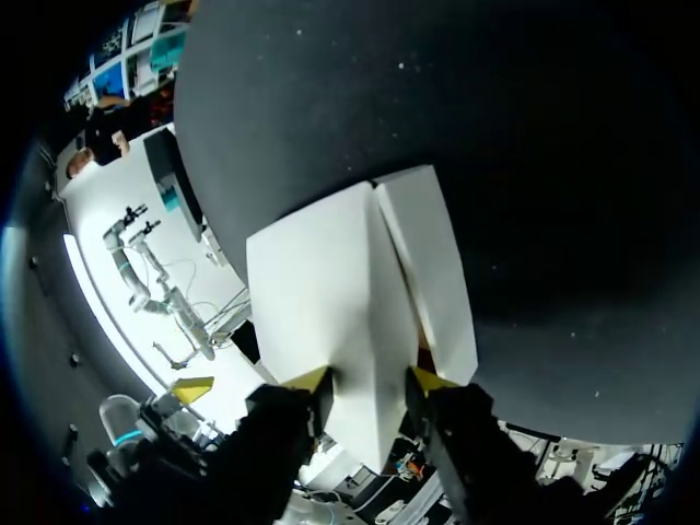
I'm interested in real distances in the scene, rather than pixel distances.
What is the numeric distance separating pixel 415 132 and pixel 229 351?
3.38 m

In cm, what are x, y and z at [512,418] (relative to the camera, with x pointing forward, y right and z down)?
(16.0, 14.4, 13.5)

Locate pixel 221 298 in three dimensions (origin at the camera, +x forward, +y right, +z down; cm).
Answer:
(274.6, -201.1, 24.5)

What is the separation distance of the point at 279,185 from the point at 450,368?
0.20 meters

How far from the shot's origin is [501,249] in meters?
0.10

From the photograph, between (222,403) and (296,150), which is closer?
(296,150)

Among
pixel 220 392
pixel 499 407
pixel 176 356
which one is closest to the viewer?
pixel 499 407

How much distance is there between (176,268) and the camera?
227.5cm

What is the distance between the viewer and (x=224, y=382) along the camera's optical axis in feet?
8.48

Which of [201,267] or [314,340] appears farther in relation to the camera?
[201,267]

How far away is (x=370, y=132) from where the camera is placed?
103mm

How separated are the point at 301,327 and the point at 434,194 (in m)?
0.11

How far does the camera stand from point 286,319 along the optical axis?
0.16m

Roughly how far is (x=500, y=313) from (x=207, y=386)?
0.754ft

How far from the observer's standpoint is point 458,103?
0.07 metres

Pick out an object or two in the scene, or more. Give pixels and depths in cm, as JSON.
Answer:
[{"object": "box", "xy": [329, 284], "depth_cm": 10.8}]

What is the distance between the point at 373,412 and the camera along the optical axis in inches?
3.89

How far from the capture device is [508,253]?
93mm
